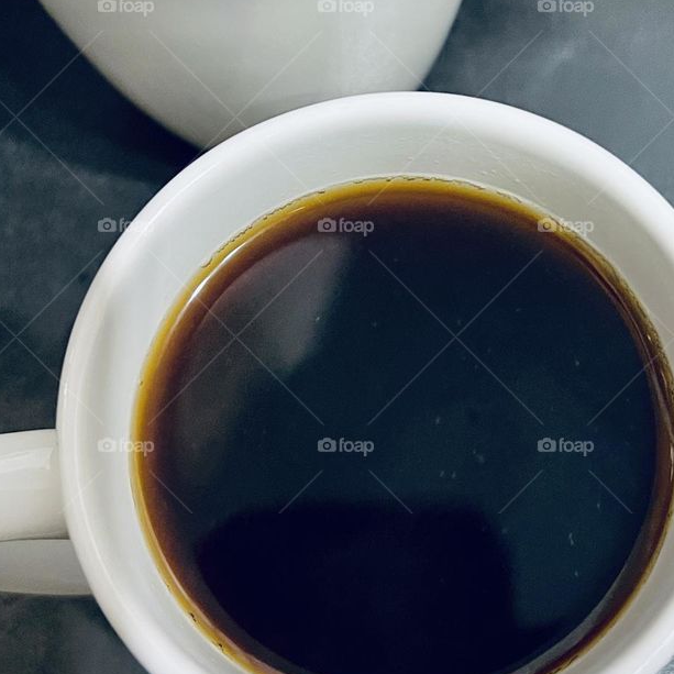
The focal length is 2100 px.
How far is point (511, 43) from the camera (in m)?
0.371
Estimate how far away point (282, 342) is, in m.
0.305
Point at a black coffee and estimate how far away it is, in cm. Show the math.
Pixel: (405, 446)
Edges: (147, 527), (662, 362)
Span in pixels = √((662 − 147)² + (527 − 362)²) = 541 px
Actual span ≈ 7.5 cm
Distance from the camera = focal length × actual span / span in pixels = 2100 × 7.5 / 541 = 29.1 cm
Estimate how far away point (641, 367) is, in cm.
28.9
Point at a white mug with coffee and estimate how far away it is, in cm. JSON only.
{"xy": [123, 318], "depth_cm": 26.7}
